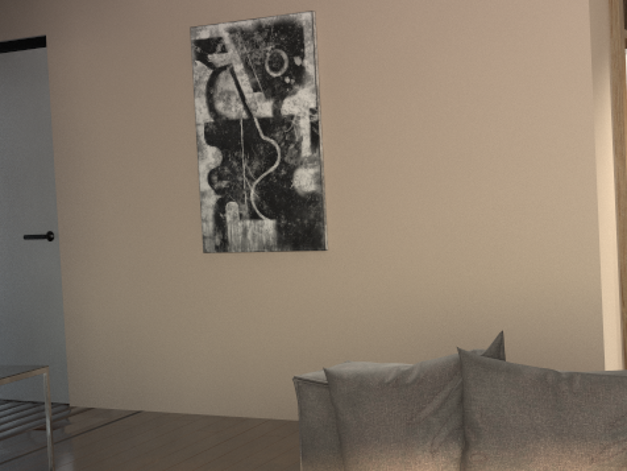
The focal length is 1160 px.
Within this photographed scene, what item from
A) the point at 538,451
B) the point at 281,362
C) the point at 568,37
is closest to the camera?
the point at 538,451

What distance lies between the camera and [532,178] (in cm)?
510

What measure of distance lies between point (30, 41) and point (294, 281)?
221 centimetres

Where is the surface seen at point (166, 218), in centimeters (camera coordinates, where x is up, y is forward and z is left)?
(9, 625, 77)

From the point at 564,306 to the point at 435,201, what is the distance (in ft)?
2.58

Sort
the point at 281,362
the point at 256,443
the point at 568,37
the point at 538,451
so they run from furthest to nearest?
the point at 281,362
the point at 256,443
the point at 568,37
the point at 538,451

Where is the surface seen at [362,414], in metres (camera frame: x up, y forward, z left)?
(-0.41, 2.68, -0.12)

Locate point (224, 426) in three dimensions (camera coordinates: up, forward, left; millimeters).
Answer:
(-952, 5848, 438)

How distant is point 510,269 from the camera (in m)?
5.19

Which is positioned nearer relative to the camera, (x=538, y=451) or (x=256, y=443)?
(x=538, y=451)

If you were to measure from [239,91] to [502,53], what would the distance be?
1442 mm

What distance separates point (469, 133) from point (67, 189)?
8.19ft

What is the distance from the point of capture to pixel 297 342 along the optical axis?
585 centimetres

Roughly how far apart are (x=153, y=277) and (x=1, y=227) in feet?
3.94

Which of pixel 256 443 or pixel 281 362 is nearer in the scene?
pixel 256 443

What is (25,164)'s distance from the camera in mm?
6855

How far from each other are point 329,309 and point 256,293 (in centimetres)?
45

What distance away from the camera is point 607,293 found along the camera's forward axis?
5.03m

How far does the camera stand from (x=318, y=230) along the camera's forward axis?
18.7 ft

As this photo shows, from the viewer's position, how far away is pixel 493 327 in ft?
17.2

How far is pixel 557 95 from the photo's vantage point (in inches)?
197

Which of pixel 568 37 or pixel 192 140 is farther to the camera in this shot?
pixel 192 140

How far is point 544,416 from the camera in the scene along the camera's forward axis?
2.40m
